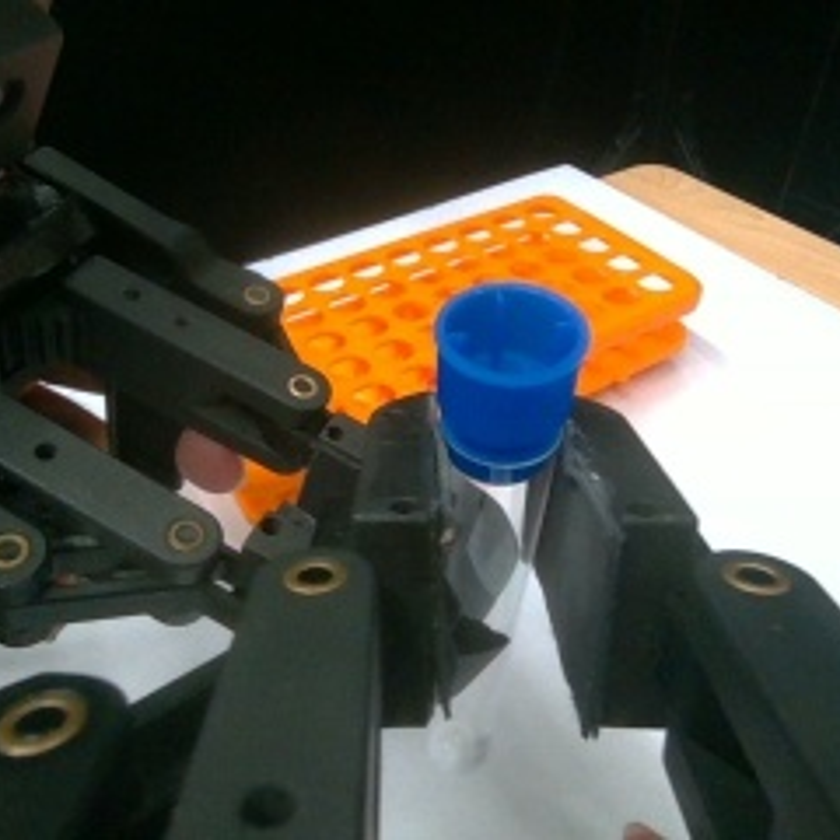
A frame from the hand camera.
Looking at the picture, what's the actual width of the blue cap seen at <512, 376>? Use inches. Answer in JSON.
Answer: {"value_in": 0.5}
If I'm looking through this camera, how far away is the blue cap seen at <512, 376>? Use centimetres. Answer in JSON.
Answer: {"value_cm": 6.8}
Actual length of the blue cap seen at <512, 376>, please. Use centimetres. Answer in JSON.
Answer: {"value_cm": 2.1}
